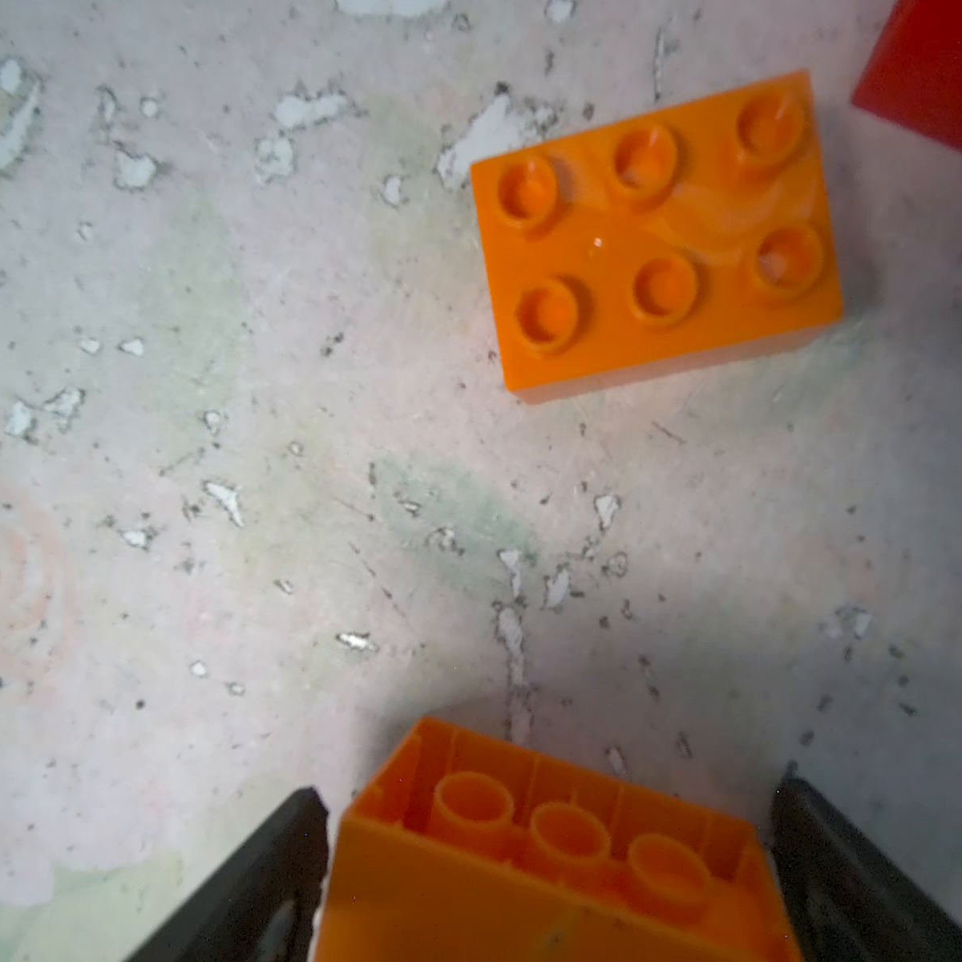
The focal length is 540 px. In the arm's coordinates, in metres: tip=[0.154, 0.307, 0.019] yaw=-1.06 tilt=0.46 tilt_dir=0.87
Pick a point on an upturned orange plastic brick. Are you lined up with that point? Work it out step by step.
Upturned orange plastic brick: pixel (552, 875)
Where the gripper would land: (539, 807)
Offset right in the image: about 0.005 m
Offset up in the image: about 0.001 m
Image right, in the arm's axes = (cos(yaw), sin(yaw)) = (cos(-1.06), sin(-1.06)) = (0.489, -0.872)
Image up, in the arm's axes = (-sin(yaw), cos(yaw)) = (0.872, 0.489)
Move = offset right * image right + offset up * image up = 0.005 * (0.489, -0.872) + 0.001 * (0.872, 0.489) = (0.003, -0.004) m
Goal = tip + move = (0.154, 0.307) + (0.003, -0.004) = (0.157, 0.303) m
Length of the move = sqrt(0.003^2 + (-0.004)^2) = 0.005 m
Lined up (within 0.02 m)? 0.005 < 0.02, so yes
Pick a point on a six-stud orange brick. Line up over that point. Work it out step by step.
Six-stud orange brick: pixel (660, 242)
Where the gripper would land: (539, 807)
Offset right in the image: about 0.019 m
Offset up in the image: about 0.085 m
Image right, in the arm's axes = (cos(yaw), sin(yaw)) = (cos(-1.06), sin(-1.06)) = (0.489, -0.872)
Image up, in the arm's axes = (-sin(yaw), cos(yaw)) = (0.872, 0.489)
Move = offset right * image right + offset up * image up = 0.019 * (0.489, -0.872) + 0.085 * (0.872, 0.489) = (0.083, 0.025) m
Goal = tip + move = (0.154, 0.307) + (0.083, 0.025) = (0.237, 0.332) m
Length of the move = sqrt(0.083^2 + 0.025^2) = 0.087 m
Lined up already (within 0.02 m)? 0.087 >= 0.02, so no
